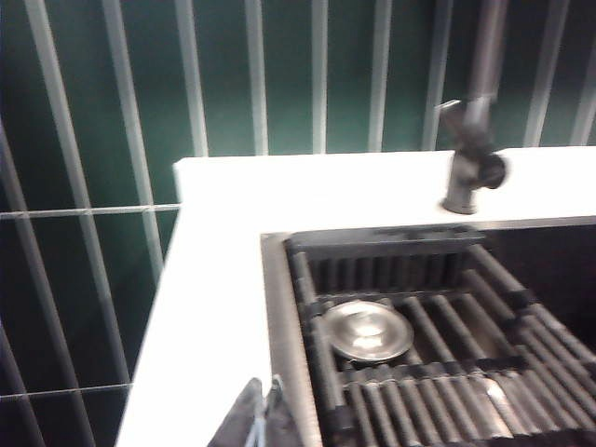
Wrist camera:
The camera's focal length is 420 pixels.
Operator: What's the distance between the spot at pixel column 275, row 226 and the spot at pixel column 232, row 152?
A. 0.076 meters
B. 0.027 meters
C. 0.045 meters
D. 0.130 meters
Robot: D. 0.130 meters
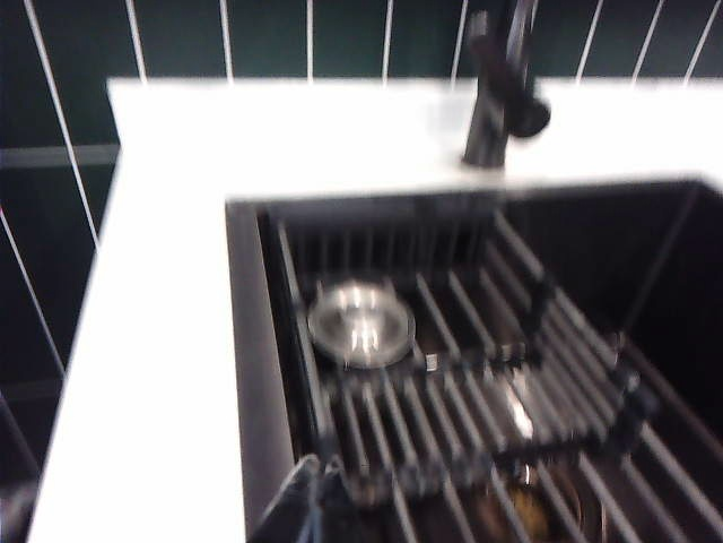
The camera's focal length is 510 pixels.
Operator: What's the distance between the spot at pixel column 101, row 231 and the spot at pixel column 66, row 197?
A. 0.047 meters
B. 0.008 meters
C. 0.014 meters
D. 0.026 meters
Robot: A. 0.047 meters
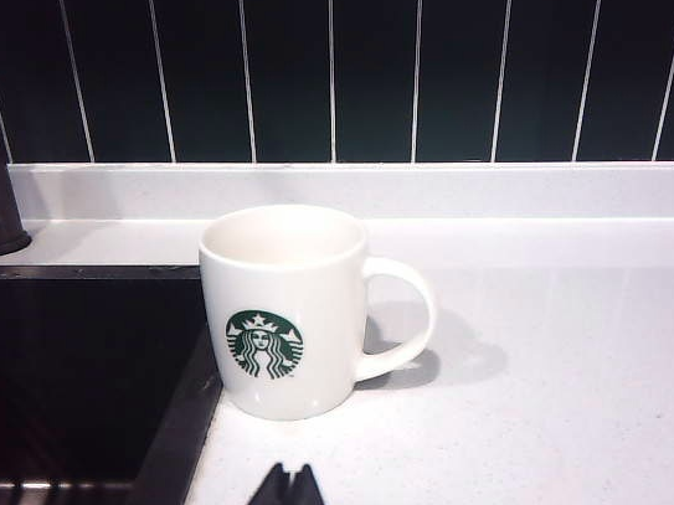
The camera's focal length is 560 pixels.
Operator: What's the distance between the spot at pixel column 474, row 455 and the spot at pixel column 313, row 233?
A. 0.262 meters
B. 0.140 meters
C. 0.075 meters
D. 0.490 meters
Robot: B. 0.140 meters
